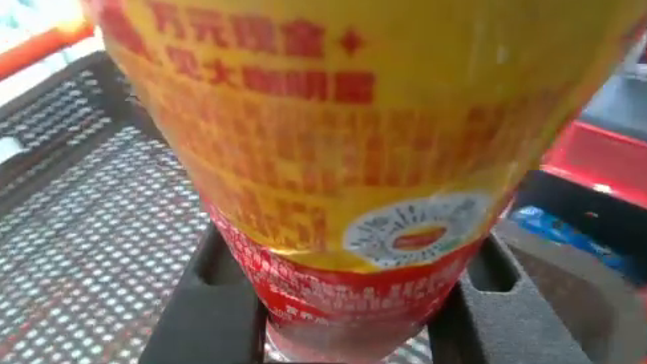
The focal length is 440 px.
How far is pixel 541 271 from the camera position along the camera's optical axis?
0.291 meters

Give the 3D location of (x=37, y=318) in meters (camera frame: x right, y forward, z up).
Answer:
(-0.229, 0.336, -0.109)

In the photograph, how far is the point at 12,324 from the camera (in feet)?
1.095

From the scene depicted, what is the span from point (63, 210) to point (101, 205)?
0.038 metres

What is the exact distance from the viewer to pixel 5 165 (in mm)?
399

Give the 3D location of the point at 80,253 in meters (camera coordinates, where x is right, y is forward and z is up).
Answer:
(-0.211, 0.368, -0.062)

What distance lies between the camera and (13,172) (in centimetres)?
40.4

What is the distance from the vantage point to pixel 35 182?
41.1 centimetres

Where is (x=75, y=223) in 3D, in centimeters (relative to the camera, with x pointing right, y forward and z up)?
(-22.6, 38.5, -3.8)

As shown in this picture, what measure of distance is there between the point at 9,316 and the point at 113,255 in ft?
0.296

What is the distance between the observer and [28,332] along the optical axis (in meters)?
0.329

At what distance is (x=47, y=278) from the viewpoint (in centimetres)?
35.5

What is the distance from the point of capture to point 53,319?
13.17 inches

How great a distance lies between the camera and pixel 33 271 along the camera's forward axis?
0.360 m

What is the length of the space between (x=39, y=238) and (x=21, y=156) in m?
0.089
